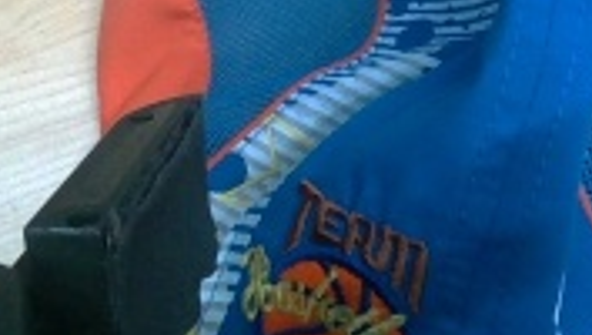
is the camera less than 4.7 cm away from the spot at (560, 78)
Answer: no
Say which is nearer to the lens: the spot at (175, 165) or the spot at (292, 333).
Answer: the spot at (175, 165)
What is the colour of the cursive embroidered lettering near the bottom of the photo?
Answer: The cursive lettering is yellow.
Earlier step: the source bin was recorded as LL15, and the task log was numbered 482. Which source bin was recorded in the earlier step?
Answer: The recorded source bin was LL15.
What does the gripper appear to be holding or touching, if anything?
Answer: Apparently the embroidered fabric item
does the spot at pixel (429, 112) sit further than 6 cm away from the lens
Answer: yes
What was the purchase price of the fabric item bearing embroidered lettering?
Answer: The purchase price cannot be determined from the photo.
